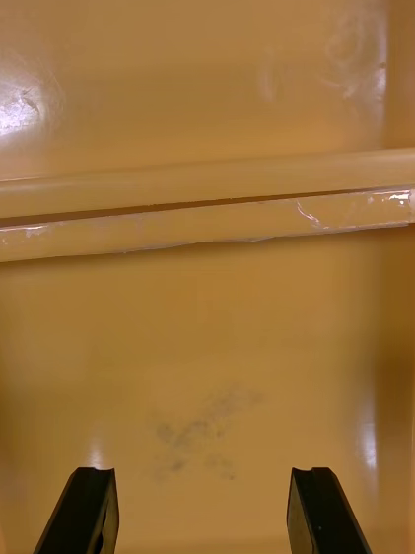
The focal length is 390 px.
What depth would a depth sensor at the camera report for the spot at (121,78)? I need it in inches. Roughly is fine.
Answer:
8 inches
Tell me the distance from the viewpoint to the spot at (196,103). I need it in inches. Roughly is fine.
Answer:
9 inches
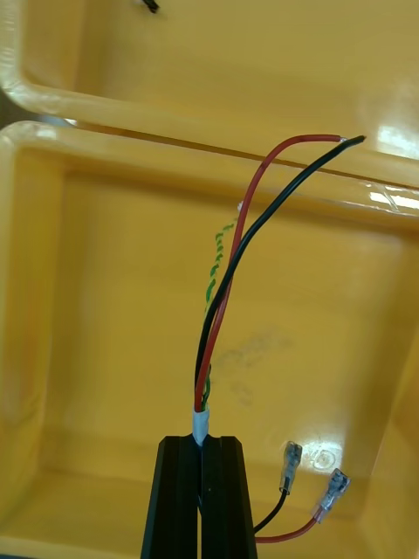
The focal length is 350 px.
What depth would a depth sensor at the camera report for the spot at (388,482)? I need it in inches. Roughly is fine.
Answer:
11 inches
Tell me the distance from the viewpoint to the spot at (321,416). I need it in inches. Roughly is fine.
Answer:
12 inches
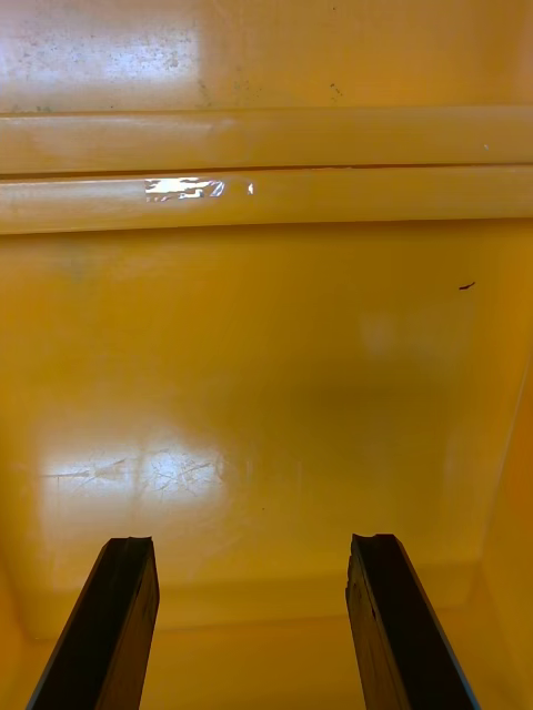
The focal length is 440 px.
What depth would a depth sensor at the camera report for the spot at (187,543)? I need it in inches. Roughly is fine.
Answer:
10 inches
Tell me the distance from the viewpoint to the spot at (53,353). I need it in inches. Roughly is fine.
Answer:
8 inches
